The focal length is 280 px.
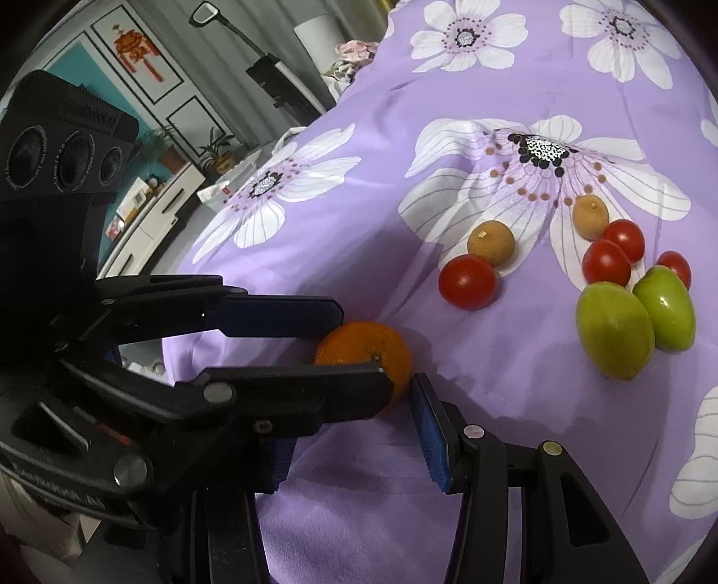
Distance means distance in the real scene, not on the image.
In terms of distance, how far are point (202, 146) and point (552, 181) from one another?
2.452m

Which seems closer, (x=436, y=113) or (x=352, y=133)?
(x=436, y=113)

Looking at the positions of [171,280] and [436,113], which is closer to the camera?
[171,280]

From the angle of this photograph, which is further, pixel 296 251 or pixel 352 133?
pixel 352 133

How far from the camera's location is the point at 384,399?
7.9 cm

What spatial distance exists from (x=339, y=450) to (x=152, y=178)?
225.3 cm

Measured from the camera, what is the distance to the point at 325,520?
0.099 meters

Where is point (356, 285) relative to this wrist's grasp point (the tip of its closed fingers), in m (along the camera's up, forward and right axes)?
(0.049, 0.019, -0.002)

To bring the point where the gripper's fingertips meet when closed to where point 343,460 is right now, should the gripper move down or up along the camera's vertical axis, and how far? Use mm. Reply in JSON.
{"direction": "down", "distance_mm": 35}

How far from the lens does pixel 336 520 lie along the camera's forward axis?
9.9 cm

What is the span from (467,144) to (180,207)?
6.927 feet

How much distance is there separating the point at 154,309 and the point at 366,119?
1.079 ft

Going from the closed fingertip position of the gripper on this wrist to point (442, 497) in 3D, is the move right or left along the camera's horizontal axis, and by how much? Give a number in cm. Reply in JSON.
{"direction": "right", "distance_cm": 3.5}

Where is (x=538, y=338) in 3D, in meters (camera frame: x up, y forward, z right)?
(-0.015, 0.113, 0.087)

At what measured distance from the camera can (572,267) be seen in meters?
0.121

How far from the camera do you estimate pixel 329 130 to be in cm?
33.8

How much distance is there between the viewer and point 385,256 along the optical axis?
0.144 m

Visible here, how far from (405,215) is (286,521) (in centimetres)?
17.1

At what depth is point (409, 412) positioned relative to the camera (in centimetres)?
12.0

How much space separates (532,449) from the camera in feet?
0.212

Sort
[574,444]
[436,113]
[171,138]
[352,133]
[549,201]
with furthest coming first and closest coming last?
[171,138]
[352,133]
[436,113]
[549,201]
[574,444]

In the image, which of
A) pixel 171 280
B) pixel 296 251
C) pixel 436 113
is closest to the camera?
pixel 171 280

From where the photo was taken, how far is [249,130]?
68.36 inches

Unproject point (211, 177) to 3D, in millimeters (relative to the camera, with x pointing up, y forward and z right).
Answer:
(1007, 1745, -1131)

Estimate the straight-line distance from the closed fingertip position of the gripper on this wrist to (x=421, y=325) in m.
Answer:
0.044

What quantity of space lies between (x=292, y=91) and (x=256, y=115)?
79.5 centimetres

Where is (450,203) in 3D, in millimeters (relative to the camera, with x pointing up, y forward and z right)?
(66, 158, 58)
